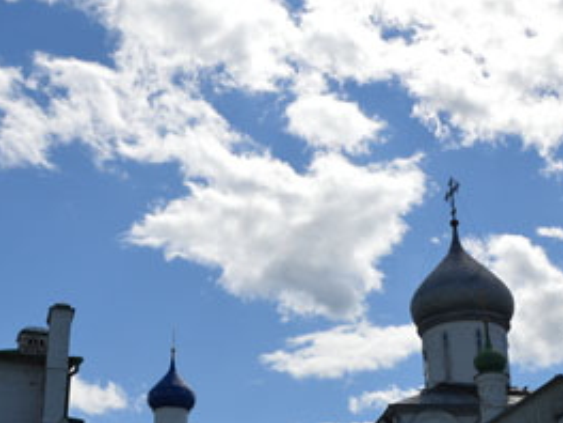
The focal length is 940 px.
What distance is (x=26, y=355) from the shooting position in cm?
1866

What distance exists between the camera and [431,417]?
26.8m

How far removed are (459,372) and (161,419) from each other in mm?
16669

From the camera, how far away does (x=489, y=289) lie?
97.3ft

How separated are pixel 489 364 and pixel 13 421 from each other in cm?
1340

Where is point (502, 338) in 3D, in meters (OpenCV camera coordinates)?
(6.98, 4.02, 29.64)

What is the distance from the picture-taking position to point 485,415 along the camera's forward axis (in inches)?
1017

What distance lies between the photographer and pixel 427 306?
3022 centimetres

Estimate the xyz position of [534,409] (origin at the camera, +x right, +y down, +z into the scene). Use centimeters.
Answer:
(595, 465, 2202)

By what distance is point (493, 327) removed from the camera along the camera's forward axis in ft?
97.2

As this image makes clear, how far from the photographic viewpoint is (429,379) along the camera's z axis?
1169 inches

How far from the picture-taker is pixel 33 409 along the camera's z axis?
18.6 m

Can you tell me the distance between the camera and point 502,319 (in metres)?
29.7

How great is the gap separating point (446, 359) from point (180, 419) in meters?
15.8

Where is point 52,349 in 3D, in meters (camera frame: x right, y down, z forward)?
(-4.49, 2.70, 18.29)
